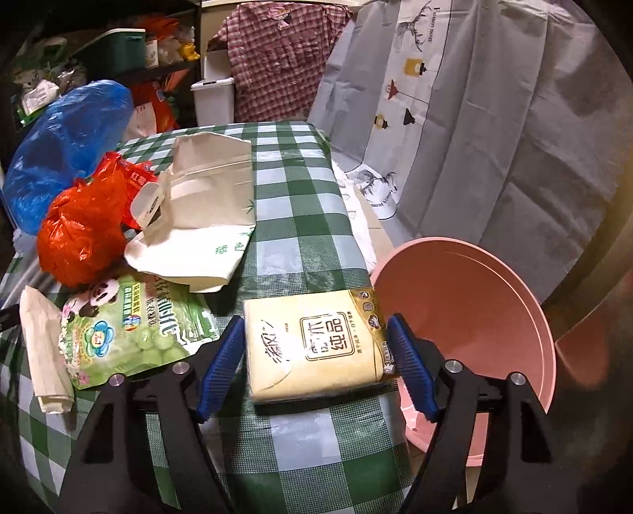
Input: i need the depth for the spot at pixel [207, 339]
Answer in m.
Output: about 0.119 meters
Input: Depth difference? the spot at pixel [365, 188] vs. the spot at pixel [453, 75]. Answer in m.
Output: about 0.461 meters
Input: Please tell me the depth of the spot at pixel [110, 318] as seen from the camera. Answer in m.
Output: about 0.109 meters
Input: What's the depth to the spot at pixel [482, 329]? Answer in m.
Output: about 0.272 meters
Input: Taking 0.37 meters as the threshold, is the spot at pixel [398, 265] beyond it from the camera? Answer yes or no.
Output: no
